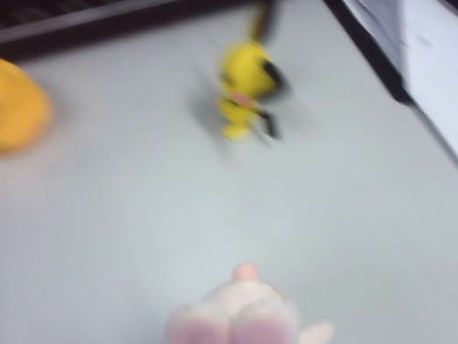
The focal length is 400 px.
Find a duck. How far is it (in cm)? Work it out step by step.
Location: (14, 114)
Endpoints: (22, 70), (22, 149)
Size in the image = 149 - 70 = 79 px
Actual size ≈ 3.7 cm
Depth = focal length * actual size / size in the image = 400 * 3.7 / 79 = 18.7 cm
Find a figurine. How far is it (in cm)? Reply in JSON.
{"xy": [247, 91], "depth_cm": 20.4}
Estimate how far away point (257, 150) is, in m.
0.23
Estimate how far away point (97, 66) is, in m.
0.24
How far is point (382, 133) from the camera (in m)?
0.26
